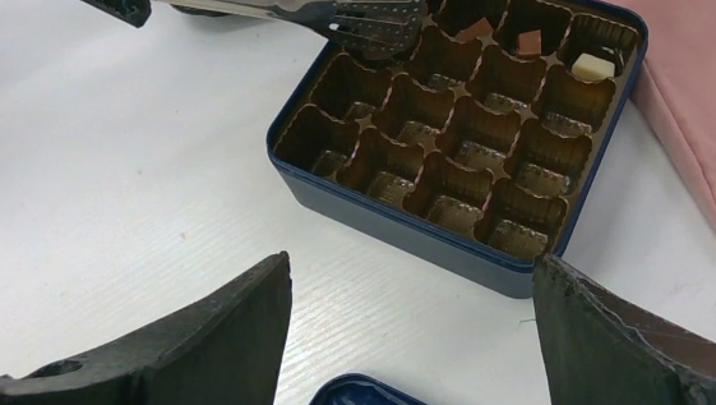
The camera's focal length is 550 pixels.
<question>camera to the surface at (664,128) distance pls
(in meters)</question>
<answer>0.33 meters</answer>
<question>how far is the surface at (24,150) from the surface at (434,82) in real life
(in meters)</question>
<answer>0.31 meters</answer>
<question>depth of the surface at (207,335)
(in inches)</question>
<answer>4 inches</answer>
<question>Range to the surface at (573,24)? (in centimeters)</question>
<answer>34 centimeters</answer>
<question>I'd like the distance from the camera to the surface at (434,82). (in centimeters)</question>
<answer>38 centimeters</answer>
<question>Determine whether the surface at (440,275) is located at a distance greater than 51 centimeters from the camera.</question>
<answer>no</answer>
